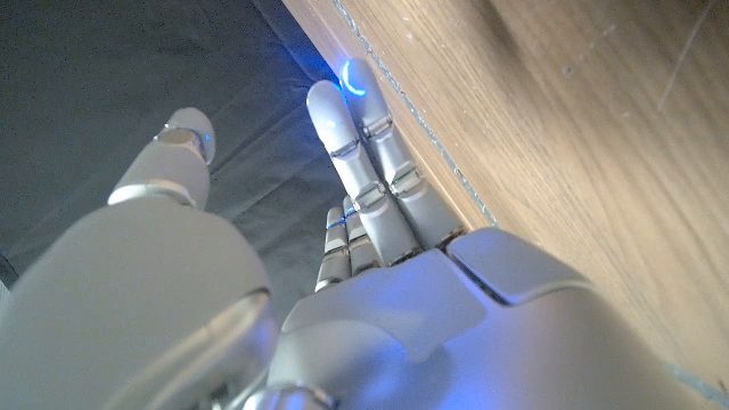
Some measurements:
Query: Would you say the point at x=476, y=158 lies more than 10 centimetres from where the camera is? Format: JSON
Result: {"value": true}
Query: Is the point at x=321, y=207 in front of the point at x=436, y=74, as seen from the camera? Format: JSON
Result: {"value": false}
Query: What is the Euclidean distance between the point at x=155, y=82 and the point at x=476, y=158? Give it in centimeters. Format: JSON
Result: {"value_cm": 64.9}
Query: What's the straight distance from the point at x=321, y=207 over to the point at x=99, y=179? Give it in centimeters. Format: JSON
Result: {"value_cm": 47.4}
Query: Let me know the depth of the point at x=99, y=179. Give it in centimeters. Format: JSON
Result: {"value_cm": 54.2}
